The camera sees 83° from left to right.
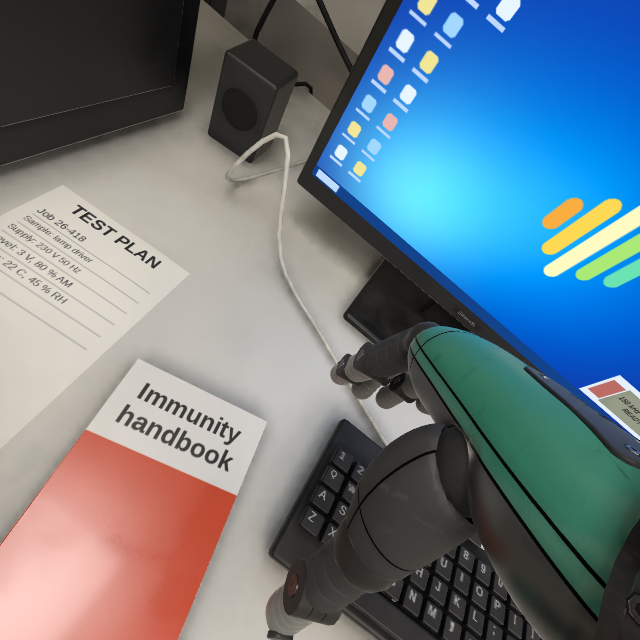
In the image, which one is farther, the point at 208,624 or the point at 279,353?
the point at 279,353

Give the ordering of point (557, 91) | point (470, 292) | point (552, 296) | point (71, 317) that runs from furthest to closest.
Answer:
point (470, 292) > point (552, 296) > point (71, 317) > point (557, 91)

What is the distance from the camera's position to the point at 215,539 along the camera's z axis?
0.255m

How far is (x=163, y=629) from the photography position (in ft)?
0.726

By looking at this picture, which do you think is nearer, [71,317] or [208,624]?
[208,624]

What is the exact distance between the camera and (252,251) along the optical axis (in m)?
0.418

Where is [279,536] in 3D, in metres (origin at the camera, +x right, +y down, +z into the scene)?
(-0.031, 0.168, 0.277)

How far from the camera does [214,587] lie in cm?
25.3

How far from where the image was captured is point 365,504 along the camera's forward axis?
3.95 inches

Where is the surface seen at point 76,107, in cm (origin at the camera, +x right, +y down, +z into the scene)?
(-23.0, -20.0, 33.7)

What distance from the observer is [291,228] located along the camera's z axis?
465mm

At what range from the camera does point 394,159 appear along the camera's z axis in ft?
1.105

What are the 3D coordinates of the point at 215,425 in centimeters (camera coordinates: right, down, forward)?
(-8.6, 8.6, 29.3)

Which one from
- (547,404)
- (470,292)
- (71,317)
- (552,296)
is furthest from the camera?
(470,292)

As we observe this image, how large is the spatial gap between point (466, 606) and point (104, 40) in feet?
1.926

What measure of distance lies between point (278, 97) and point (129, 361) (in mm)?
343

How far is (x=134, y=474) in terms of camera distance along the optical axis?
253 millimetres

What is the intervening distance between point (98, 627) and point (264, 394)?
18.7 centimetres

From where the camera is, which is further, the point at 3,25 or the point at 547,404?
the point at 3,25

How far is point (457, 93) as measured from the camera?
28.2 centimetres

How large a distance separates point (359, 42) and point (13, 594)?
730 millimetres

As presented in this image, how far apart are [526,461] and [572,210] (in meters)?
0.299

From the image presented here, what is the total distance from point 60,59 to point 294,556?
0.442m
